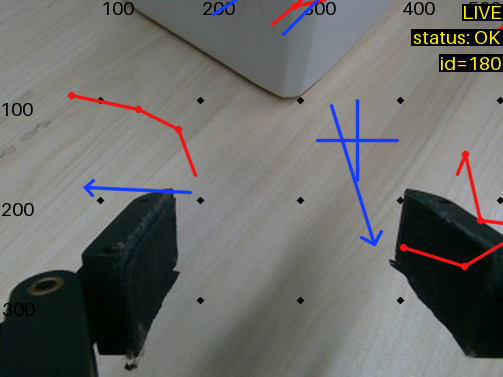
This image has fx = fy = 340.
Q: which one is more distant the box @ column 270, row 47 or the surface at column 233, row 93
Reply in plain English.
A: The surface at column 233, row 93 is further away.
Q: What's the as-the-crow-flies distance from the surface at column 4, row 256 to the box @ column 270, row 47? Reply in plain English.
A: Around 6.6 inches, point to point.
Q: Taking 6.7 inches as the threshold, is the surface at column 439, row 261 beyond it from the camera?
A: no
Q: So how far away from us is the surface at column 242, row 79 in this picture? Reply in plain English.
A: Estimated at 8.3 inches.
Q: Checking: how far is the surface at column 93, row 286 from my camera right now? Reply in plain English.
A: Roughly 2.7 inches from the viewpoint.
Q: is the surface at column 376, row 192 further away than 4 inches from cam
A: yes
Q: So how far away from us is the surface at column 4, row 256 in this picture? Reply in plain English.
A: Its depth is about 6.6 inches.
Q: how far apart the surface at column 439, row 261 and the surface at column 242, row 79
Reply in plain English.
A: approx 6.4 inches
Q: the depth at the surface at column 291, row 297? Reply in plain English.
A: The surface at column 291, row 297 sits about 6.2 inches away.
